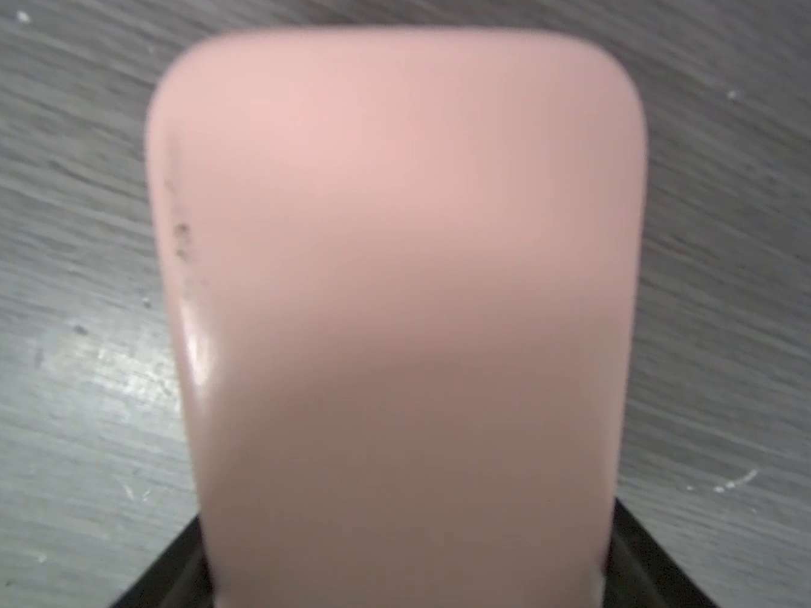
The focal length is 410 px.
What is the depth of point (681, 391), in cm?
9.6
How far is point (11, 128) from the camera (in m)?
0.075
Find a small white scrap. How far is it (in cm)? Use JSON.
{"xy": [740, 481], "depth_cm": 10.2}
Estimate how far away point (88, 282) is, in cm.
8.3
